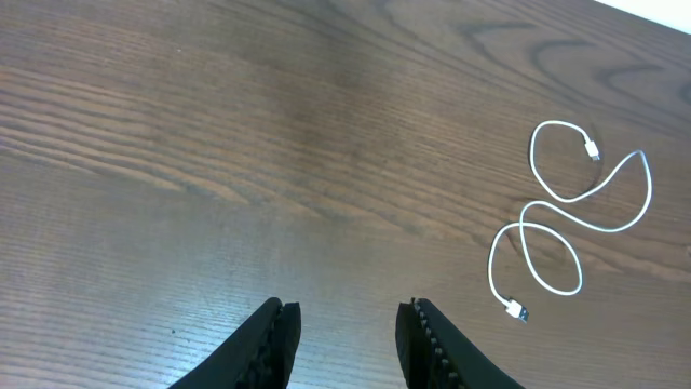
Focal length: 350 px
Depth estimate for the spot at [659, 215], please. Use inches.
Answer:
17.7
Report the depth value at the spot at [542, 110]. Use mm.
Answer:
428
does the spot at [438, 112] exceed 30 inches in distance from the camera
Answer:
no
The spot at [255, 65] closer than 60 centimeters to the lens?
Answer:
yes
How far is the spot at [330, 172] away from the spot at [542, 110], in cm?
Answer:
27.7
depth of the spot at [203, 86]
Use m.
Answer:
0.344
